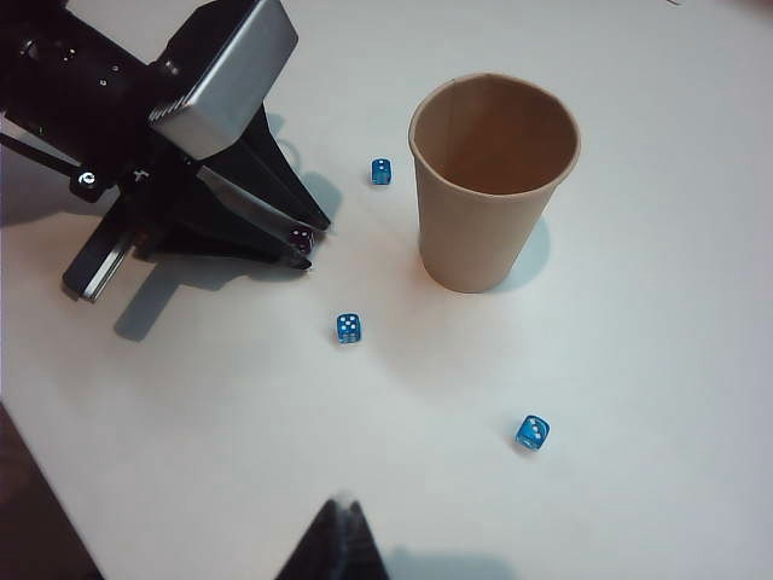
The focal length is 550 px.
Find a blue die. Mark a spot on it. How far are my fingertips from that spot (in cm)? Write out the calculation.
Where the fingertips would meet: at (342, 502), depth ≈ 9.6 cm
Blue die: at (533, 434), depth ≈ 25.3 cm
Forward = object depth − fingertip depth = 25.3 − 9.6 = 15.7 cm
Right of the fingertips ≈ 7.3 cm
Down from the fingertips ≈ 3.0 cm
Straight-line distance = √(forward² + right² + down²) = √(15.7² + 7.3² + 3.0²) = 17.6 cm
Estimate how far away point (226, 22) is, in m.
0.192
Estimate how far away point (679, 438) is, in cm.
26.5
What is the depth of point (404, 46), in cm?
42.0
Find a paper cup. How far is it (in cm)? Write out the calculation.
Pixel: (495, 141)
Edges: (421, 258), (528, 83)
Apparent span = √((528 − 421)² + (258 − 83)²) = 205 px
Real span ≈ 10.2 cm
Distance from the camera = focal length × real span ÷ apparent span = 550 × 10.2 ÷ 205 = 27.4 cm
